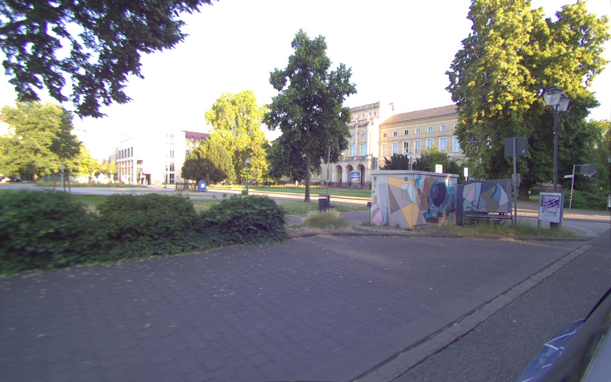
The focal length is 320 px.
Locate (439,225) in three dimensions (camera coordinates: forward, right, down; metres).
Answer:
(9.87, 4.32, 1.16)

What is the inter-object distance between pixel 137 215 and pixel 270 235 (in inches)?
111

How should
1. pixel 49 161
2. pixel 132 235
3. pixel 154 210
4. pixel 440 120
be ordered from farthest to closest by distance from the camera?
pixel 440 120, pixel 49 161, pixel 154 210, pixel 132 235

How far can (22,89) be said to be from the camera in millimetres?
9903

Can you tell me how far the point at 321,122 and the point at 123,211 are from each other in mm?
13362

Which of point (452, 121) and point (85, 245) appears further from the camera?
point (452, 121)

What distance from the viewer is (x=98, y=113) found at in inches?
418

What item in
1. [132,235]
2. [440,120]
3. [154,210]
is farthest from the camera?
[440,120]

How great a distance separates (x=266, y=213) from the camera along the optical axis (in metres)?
7.41

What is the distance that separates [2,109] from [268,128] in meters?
76.8

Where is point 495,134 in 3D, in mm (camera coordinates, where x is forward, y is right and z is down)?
(31113, 19129, -5031)

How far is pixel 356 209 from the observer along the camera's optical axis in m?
15.3

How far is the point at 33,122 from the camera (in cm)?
6914

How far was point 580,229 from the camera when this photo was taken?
1093 centimetres

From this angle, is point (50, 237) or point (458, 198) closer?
point (50, 237)

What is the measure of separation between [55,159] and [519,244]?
84888mm

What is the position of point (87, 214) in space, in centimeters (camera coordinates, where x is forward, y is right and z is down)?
(515, -348, 42)

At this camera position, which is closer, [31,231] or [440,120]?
[31,231]

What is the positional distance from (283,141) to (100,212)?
40.1 ft

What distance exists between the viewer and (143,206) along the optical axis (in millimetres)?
6685

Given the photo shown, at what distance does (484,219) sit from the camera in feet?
30.4

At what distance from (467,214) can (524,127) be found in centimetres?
2472

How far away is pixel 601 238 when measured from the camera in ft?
30.4
